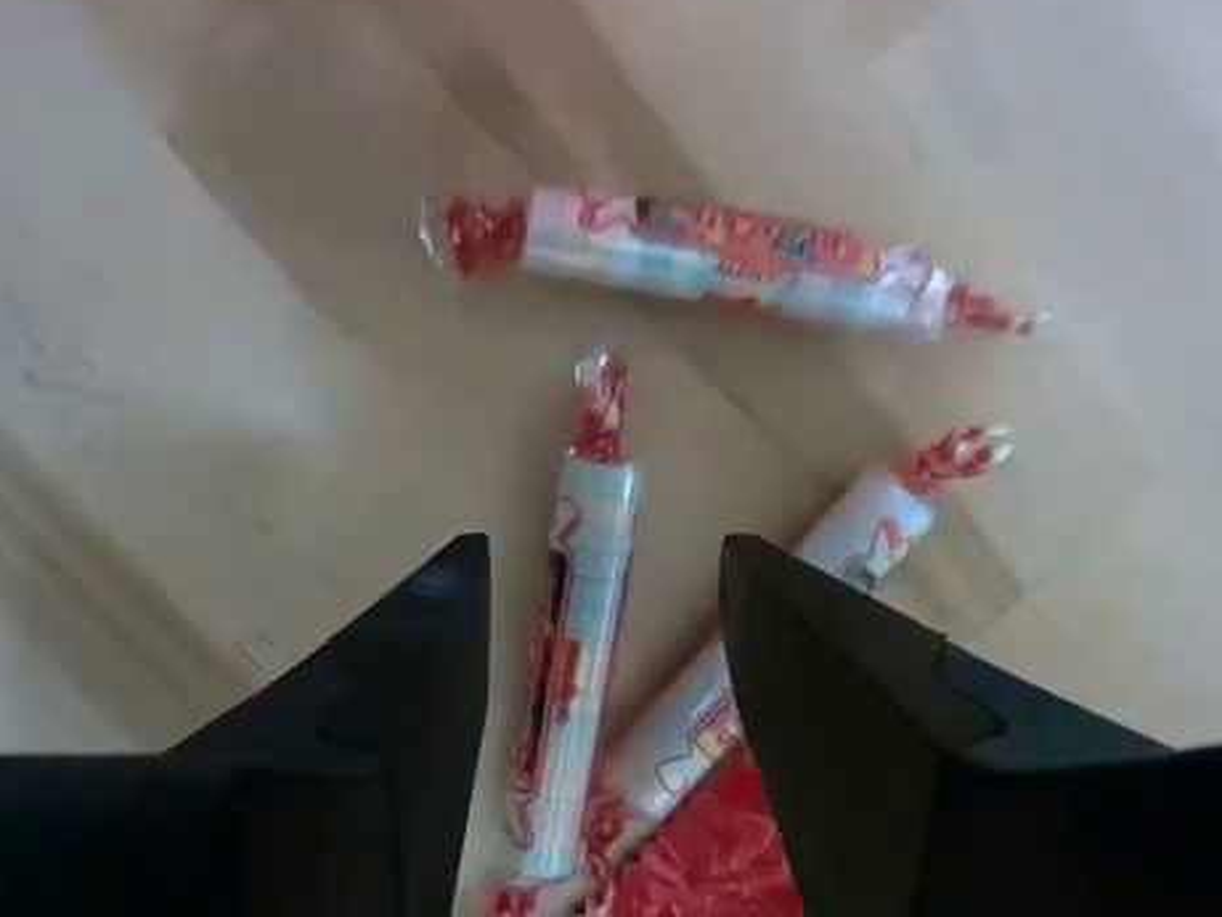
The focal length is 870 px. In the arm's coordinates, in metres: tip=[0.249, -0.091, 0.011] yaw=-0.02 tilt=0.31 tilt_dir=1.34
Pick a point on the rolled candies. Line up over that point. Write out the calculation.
Rolled candies: pixel (576, 645)
Where the gripper would land: (607, 554)
Offset right in the picture ≈ -0.005 m
Offset up in the picture ≈ -0.013 m
Picture right, in the arm's axes = (cos(yaw), sin(yaw)) = (cos(-0.02), sin(-0.02)) = (1.000, -0.020)
Picture up, in the arm's axes = (-sin(yaw), cos(yaw)) = (0.020, 1.000)
Move = offset right × picture right + offset up × picture up = -0.005 × (1.000, -0.020) + (-0.013) × (0.020, 1.000) = (-0.005, -0.013) m
New position = tip + move = (0.249, -0.091) + (-0.005, -0.013) = (0.244, -0.104) m
Distance to move = √((-0.005)² + (-0.013)²) = 0.014 m
Lined up before moving (within 0.02 m)? 0.014 < 0.02, so yes
